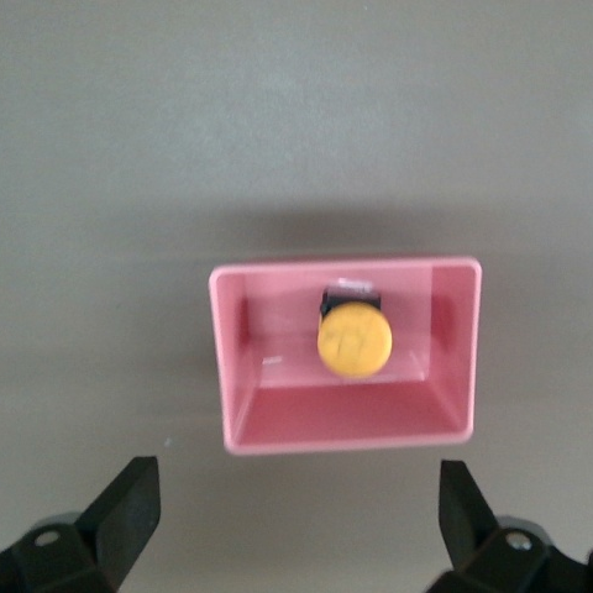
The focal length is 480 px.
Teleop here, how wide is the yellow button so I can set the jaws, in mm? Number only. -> 38
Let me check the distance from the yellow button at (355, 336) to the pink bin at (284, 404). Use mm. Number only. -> 99
